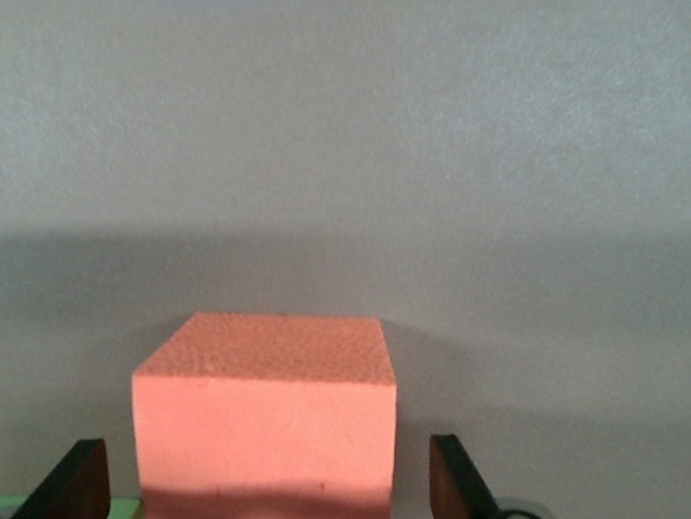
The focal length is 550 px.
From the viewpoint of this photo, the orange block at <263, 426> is 11.5 cm away.
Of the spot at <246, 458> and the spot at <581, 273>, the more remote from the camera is the spot at <581, 273>.
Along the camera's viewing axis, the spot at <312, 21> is 16.4 cm out.
